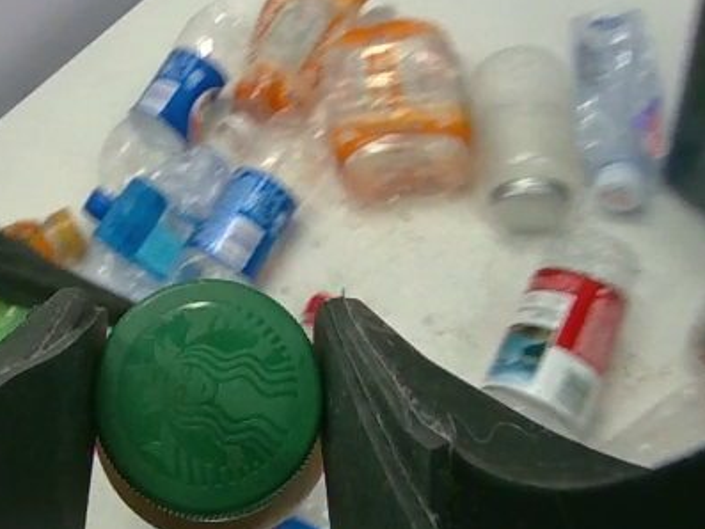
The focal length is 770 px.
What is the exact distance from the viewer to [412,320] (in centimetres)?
57.4

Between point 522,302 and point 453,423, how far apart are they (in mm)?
446

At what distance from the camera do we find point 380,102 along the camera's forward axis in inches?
23.37

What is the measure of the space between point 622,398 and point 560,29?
1.069 feet

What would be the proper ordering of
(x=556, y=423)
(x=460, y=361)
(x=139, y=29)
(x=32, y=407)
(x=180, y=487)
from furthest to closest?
(x=139, y=29) > (x=460, y=361) > (x=556, y=423) > (x=180, y=487) > (x=32, y=407)

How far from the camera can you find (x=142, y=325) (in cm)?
12.0

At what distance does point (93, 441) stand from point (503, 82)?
0.512 metres

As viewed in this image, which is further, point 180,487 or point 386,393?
point 180,487

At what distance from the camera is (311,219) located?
2.061ft

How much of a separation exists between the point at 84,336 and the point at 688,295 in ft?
1.703

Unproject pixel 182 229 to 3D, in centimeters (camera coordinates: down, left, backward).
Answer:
(-2.7, 13.6, -60.2)

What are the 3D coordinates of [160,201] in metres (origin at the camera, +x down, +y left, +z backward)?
(-0.050, 0.154, -0.604)

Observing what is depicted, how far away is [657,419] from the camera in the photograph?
528 mm

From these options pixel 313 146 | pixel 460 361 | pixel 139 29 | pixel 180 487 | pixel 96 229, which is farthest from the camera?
pixel 139 29

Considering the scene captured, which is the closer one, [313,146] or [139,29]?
[313,146]

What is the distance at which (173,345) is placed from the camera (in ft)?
0.391

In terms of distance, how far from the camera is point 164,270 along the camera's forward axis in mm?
599

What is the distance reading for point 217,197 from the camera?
1.981ft

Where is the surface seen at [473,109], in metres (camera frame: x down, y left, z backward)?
(-0.118, -0.089, -0.596)

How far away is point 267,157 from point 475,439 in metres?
0.579

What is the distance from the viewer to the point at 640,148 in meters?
0.581

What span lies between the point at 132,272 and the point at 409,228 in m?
0.221
